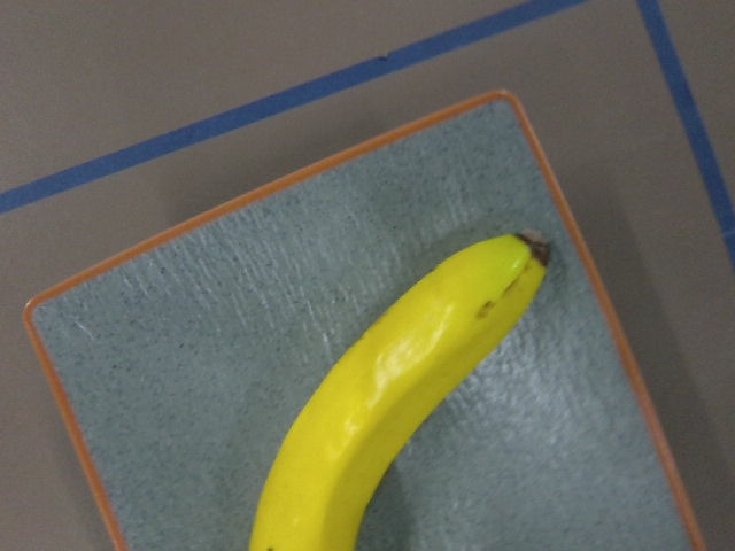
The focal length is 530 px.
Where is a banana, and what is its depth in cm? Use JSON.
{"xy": [430, 339], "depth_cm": 19.6}
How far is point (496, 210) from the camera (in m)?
0.216
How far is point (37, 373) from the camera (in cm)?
27.3
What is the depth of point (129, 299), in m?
0.212
